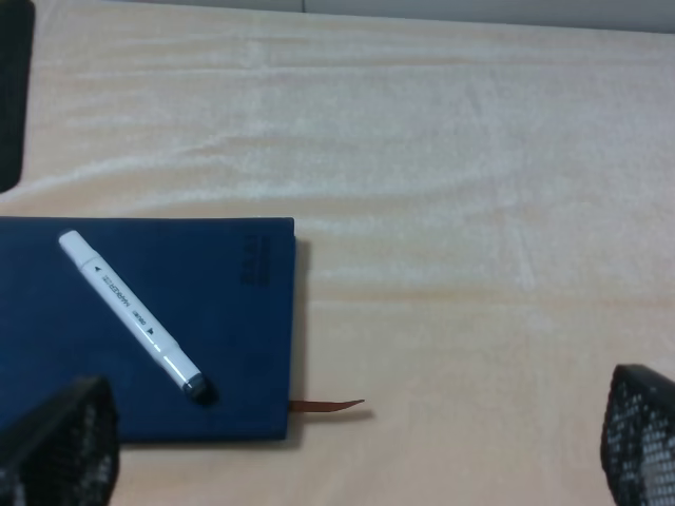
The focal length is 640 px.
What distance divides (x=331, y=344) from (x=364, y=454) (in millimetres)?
74

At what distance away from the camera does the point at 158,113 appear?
1.779ft

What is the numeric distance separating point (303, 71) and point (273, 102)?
5.0cm

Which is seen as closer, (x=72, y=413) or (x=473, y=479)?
(x=72, y=413)

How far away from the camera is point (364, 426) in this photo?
14.72 inches

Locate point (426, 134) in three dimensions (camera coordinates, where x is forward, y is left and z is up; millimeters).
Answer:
(531, -71, 98)

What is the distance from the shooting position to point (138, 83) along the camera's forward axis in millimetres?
566

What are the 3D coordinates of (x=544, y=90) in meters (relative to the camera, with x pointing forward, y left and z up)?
(0.568, -0.179, 0.143)

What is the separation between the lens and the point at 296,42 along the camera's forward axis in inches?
23.88

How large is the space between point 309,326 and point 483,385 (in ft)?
0.375

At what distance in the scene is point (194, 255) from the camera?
1.403 feet

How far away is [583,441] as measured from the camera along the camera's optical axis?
1.214 ft

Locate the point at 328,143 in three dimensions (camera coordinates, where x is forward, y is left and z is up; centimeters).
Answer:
(52.2, 0.9, 8.9)

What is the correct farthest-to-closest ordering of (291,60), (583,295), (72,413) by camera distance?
(291,60) > (583,295) > (72,413)

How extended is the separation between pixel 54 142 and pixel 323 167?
216mm

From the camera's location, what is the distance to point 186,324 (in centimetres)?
39.6

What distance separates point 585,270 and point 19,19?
0.554 m

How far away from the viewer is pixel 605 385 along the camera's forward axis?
1.285 feet

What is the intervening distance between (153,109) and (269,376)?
0.924ft

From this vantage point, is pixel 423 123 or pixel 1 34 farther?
pixel 1 34

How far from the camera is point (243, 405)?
36.7 cm

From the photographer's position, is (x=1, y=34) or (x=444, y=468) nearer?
(x=444, y=468)

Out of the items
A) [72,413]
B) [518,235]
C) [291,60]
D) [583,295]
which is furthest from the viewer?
[291,60]
